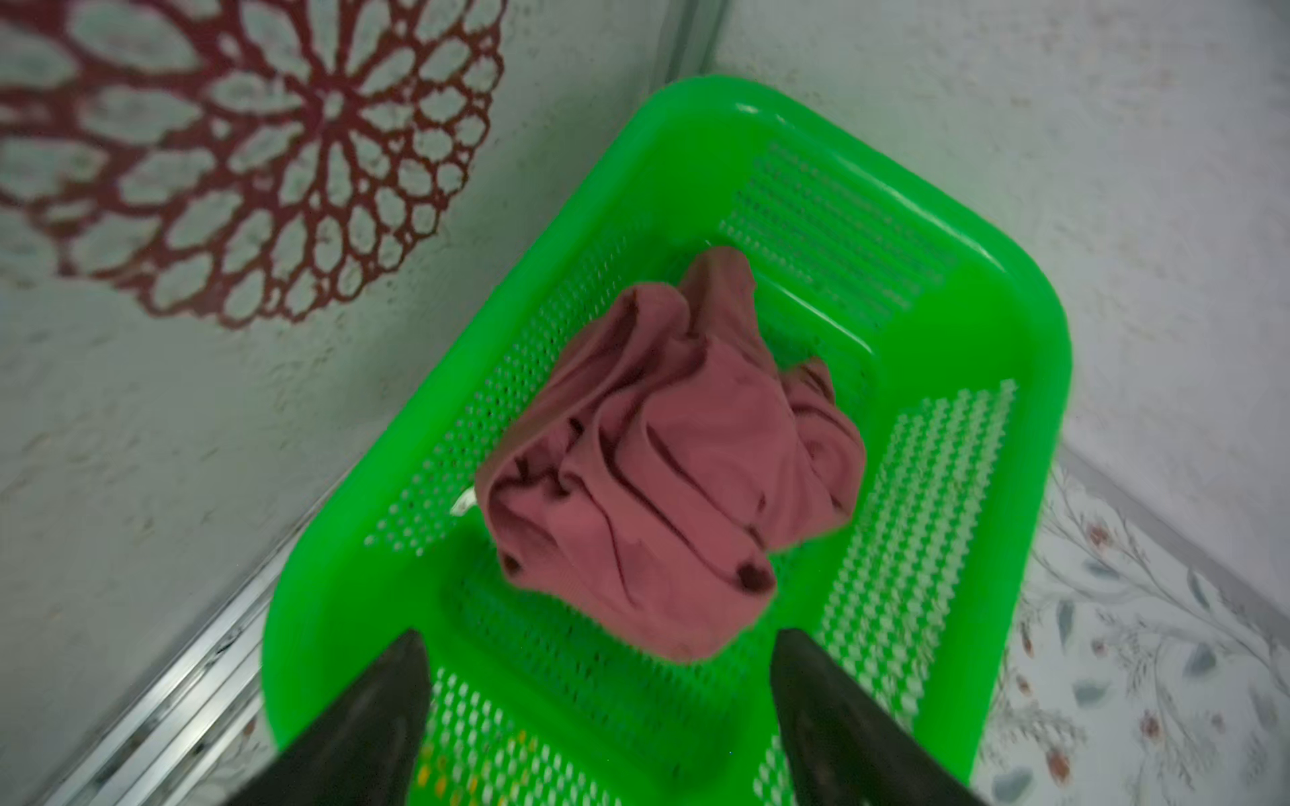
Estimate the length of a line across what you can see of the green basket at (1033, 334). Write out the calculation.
Actual size ≈ 27.7 cm
Edge pixels: (412, 396), (1025, 567)
Apparent size = √((1025 − 412)² + (567 − 396)²) = 636 px
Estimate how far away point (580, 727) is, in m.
0.243
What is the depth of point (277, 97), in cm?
14.4
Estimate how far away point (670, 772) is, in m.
0.243
